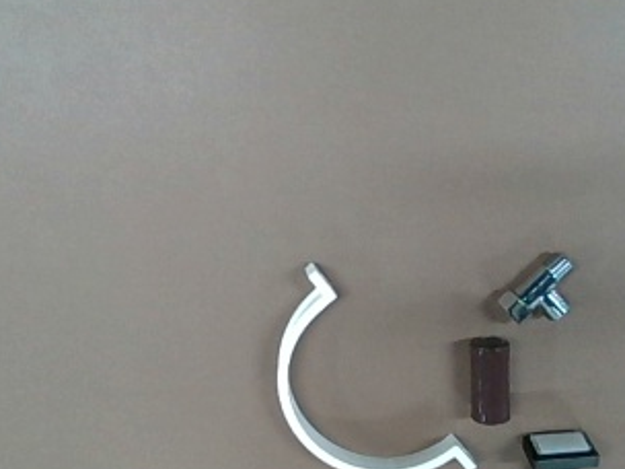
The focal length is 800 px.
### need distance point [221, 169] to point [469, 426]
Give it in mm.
275 mm

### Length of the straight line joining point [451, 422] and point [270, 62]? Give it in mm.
304 mm

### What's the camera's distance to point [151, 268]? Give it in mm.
589 mm

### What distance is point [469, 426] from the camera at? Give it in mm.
614 mm

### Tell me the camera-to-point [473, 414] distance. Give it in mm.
595 mm

